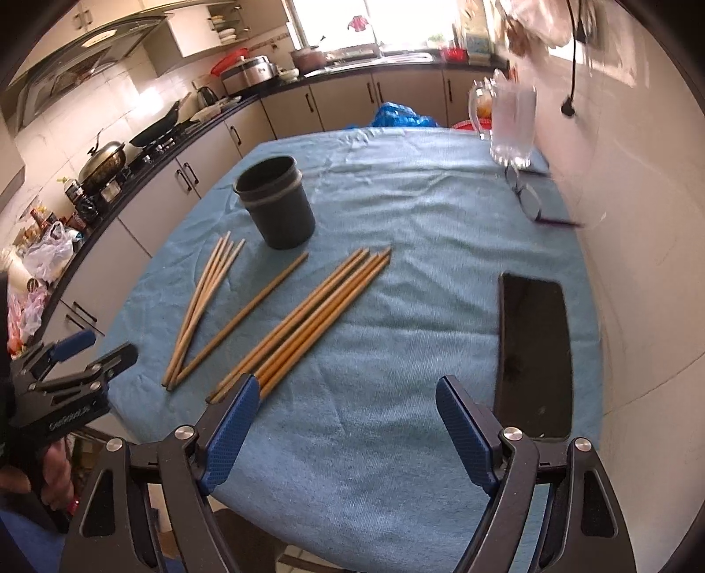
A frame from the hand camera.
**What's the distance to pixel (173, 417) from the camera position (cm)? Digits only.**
23.2

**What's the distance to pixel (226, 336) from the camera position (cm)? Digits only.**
28.5

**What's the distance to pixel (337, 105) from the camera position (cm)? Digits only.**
122.5

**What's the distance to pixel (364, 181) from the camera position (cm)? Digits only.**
39.9

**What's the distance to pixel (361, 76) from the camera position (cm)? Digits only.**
103.9

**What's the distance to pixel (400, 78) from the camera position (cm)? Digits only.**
99.7

